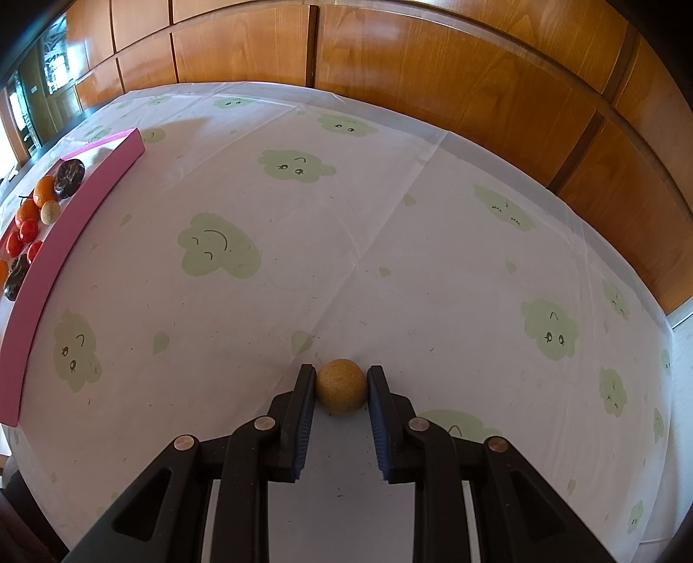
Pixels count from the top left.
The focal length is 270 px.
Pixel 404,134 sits 24.3 cm from the camera.
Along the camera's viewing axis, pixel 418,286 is 15.4 cm out.
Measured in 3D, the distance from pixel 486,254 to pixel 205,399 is 20.1 cm.
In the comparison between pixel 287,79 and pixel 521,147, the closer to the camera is pixel 521,147.
